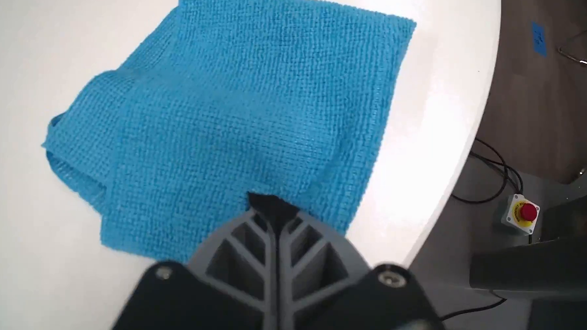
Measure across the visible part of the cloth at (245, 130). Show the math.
Real span: about 12.4 cm
Edges: (78, 95), (375, 158)
Span in the image = sqrt((375 - 78)^2 + (158 - 95)^2) = 304 px
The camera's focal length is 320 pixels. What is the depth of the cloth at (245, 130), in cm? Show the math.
Distance = focal length * real span / span in the image = 320 * 12.4 / 304 = 13.1 cm
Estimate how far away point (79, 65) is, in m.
0.166
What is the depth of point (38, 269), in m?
0.122
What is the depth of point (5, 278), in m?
0.121
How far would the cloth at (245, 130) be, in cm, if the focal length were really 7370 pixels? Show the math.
Distance = focal length * real span / span in the image = 7370 * 12.4 / 304 = 300.6 cm
